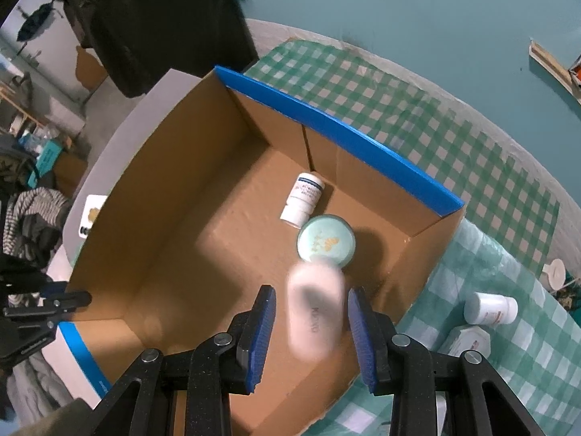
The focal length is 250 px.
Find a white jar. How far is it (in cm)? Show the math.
Location: (302, 200)
Edge pixels: (290, 224), (314, 175)
Apparent size = √((314 - 290)² + (224 - 175)²) = 55 px
Real size ≈ 5.2 cm
Distance from the camera = focal length · real size / apparent size = 250 · 5.2 / 55 = 23.6 cm
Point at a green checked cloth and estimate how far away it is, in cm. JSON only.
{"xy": [510, 205], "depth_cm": 55.2}
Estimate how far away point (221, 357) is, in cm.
6.8
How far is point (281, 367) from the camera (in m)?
0.221
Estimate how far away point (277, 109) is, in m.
0.177
